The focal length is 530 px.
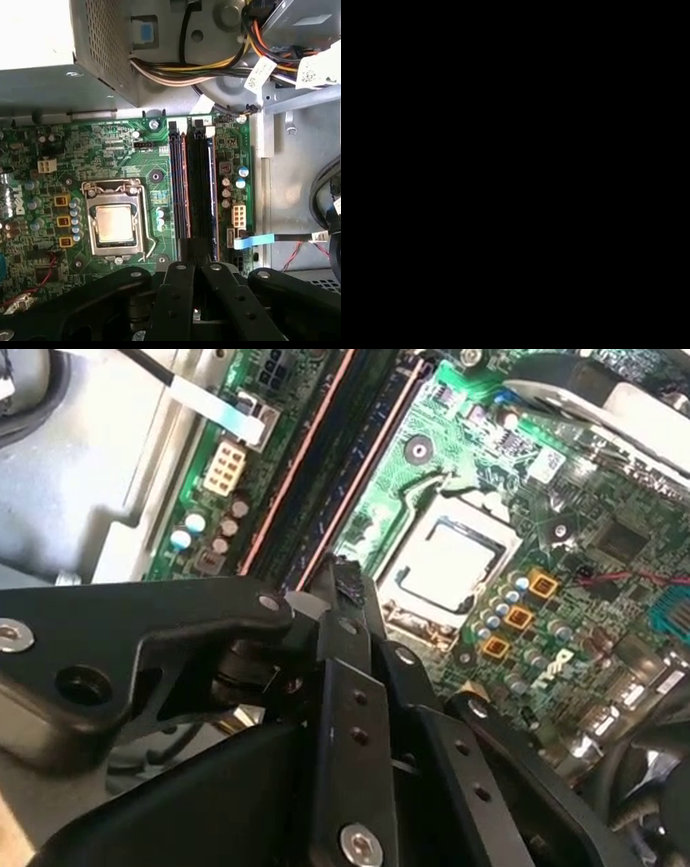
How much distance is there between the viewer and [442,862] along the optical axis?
0.07m

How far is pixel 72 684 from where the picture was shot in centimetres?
6.9

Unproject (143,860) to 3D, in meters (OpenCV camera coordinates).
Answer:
(-0.022, 0.027, 0.055)

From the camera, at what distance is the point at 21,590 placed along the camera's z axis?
7.7cm

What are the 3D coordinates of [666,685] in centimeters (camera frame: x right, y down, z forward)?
(14.7, 3.6, 24.6)

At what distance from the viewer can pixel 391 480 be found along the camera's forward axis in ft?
0.73

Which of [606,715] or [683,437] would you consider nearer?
[683,437]

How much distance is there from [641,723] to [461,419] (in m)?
0.15

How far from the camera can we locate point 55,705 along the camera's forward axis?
0.204 ft

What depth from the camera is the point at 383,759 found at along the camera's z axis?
8.0 centimetres

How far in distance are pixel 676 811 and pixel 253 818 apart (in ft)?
0.65

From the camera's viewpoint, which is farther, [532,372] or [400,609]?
[400,609]

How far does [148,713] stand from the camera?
0.300 feet

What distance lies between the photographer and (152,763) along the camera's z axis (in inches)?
11.62

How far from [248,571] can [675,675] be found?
19.8cm

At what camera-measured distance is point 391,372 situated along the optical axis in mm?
194

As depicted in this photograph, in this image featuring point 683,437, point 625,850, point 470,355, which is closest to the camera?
point 625,850

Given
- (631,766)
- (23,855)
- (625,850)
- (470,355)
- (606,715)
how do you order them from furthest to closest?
(606,715) > (631,766) > (470,355) > (625,850) > (23,855)

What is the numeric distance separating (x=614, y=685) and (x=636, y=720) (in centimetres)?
4.9

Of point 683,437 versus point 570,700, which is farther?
point 570,700

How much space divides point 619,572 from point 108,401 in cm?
23.9

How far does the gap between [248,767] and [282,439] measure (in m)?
0.16

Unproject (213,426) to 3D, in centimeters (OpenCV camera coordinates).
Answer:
(-5.2, -7.1, 20.7)
